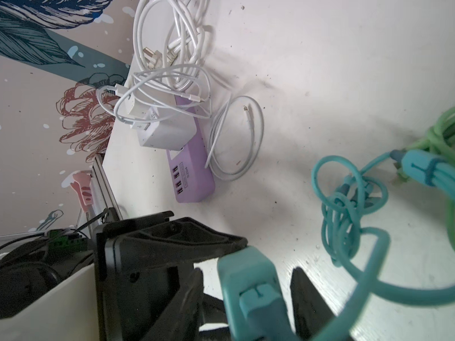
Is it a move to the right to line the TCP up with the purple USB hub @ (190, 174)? no
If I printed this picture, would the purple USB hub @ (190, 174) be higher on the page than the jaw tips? Yes.
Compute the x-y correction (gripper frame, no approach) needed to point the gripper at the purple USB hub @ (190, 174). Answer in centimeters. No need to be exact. Move 7 centimeters left and 3 centimeters down.
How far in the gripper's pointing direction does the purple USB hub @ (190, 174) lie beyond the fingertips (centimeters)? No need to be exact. Estimated 16 centimeters.
